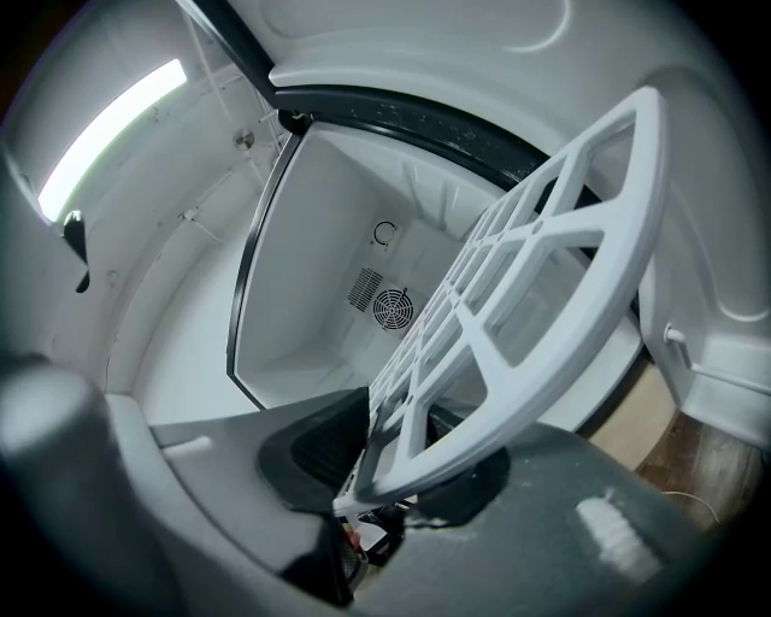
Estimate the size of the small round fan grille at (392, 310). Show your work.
Real size ≈ 7.8 cm
Edge pixels: (392, 289), (392, 329)
Apparent size = 329 - 289 = 40 px
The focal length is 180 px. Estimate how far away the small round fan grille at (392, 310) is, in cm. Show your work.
Distance = focal length · real size / apparent size = 180 · 7.8 / 40 = 35.1 cm
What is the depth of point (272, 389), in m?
0.254
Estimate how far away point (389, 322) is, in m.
0.357
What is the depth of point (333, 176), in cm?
19.0
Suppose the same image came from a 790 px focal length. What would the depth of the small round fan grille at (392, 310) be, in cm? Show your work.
Distance = focal length · real size / apparent size = 790 · 7.8 / 40 = 154.1 cm
